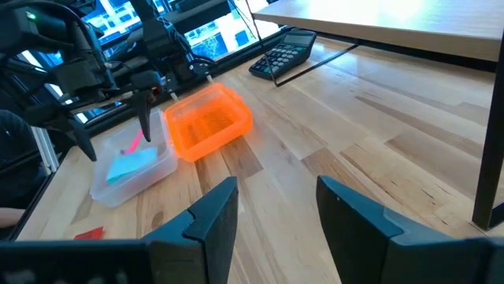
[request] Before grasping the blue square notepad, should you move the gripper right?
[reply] Nope.
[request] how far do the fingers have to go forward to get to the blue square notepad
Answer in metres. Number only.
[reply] 0.283
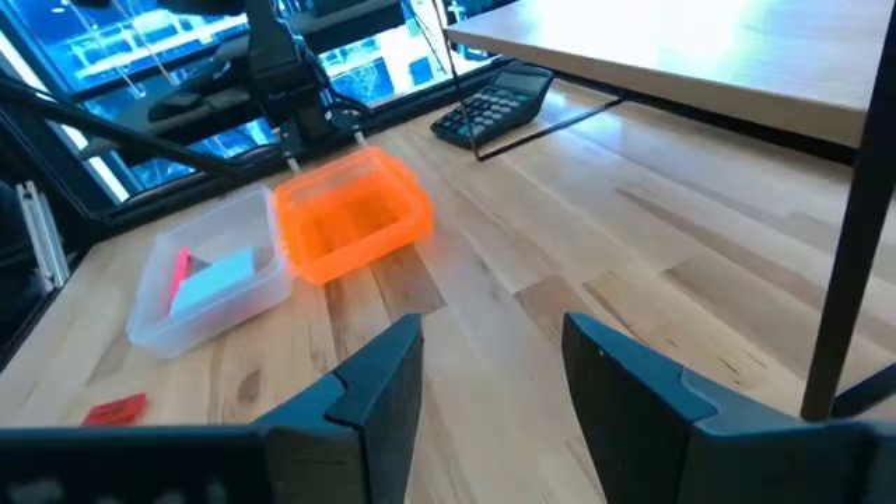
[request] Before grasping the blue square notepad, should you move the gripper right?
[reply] Nope.
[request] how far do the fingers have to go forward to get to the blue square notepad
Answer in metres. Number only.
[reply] 0.292
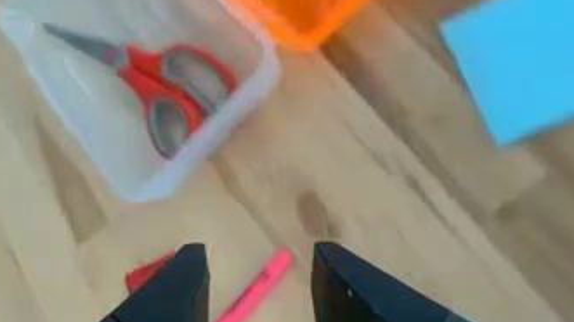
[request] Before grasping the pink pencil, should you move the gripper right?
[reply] Yep.
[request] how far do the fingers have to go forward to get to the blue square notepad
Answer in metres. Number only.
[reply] 0.195
